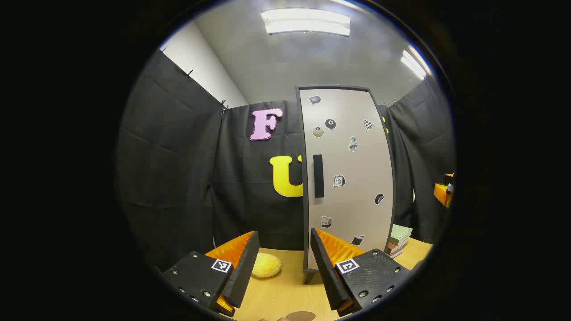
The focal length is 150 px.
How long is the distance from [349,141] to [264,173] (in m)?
0.650

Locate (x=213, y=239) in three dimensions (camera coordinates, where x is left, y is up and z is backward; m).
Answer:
(0.603, -0.748, -0.928)

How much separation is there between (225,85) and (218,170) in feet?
6.123

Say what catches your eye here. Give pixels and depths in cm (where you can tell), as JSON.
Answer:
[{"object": "wooden table", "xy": [285, 289]}, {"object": "closed cabinet", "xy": [348, 178], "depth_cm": 47.0}]

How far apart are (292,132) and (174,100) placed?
3.284ft

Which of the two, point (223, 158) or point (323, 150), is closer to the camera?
point (323, 150)

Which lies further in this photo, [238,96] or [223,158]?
[238,96]

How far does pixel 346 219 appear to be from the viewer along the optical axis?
43.3 centimetres

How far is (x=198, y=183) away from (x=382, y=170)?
117.9 cm

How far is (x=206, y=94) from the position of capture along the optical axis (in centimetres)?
108.4

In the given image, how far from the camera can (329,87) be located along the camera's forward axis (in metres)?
0.567

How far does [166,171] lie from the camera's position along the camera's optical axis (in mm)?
693

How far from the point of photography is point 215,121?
125.6 centimetres

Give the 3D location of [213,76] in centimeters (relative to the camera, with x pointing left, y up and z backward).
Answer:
(107.8, 149.6, -157.2)

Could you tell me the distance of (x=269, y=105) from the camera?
125.2cm

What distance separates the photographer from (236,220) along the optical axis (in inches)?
36.37

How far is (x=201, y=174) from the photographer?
1.014 meters

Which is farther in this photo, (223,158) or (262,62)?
(262,62)
